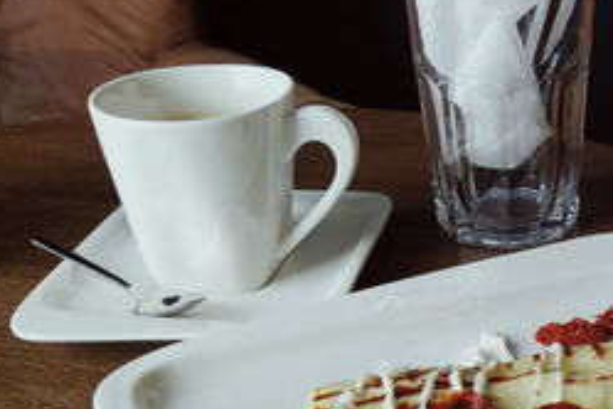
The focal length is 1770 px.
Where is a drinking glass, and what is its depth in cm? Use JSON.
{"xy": [503, 99], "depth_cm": 71.2}
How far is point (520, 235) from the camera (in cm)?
73.5
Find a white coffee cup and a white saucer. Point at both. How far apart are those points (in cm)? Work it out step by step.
White coffee cup: at (215, 168), depth ≈ 66.0 cm
White saucer: at (119, 255), depth ≈ 71.6 cm
Gap in the image plane ≈ 5.9 cm
Depth gap = 71.6 − 66.0 = 5.6 cm
Distance = √(gap in the image plane² + depth gap²) = √(5.9² + 5.6²) = 8.1 cm
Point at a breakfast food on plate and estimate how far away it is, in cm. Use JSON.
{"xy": [397, 400], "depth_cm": 58.1}
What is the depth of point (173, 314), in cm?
66.6
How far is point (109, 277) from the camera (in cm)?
68.4
